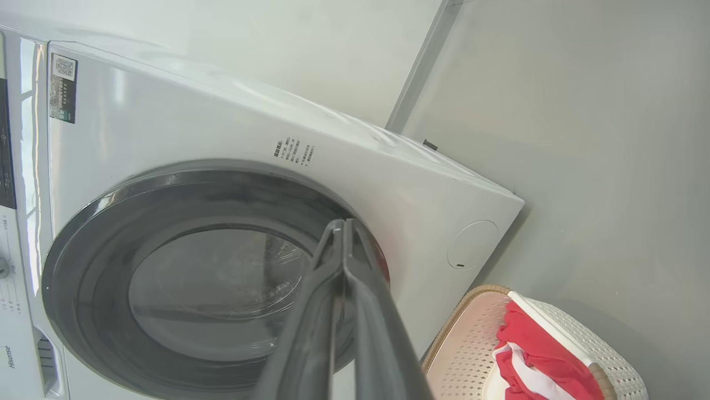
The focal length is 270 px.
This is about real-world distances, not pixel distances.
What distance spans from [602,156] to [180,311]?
76.1cm

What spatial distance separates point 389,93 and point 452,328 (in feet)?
2.565

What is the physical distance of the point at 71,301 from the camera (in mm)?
356

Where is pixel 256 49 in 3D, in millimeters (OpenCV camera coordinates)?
(-286, -499, 785)

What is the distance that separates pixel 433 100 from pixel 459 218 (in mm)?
626

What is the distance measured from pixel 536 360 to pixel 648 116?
0.389m

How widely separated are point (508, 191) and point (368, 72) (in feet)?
2.007

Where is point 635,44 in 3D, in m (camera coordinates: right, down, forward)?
(0.455, -0.286, 0.412)

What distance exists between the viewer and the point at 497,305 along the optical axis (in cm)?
42.6

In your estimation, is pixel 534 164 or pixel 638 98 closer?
pixel 638 98

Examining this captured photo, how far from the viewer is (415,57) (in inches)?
35.76

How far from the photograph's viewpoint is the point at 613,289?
374 mm

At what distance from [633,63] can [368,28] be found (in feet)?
2.227

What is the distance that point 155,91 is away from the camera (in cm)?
31.1

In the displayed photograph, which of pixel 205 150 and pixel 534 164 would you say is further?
pixel 534 164

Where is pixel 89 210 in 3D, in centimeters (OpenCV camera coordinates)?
(-32.2, -1.3, 32.0)

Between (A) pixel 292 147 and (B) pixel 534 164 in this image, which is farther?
(B) pixel 534 164

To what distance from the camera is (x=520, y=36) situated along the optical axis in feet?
2.138

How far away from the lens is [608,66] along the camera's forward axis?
17.62 inches

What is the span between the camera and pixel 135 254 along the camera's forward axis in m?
0.367

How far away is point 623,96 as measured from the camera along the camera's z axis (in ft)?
1.365
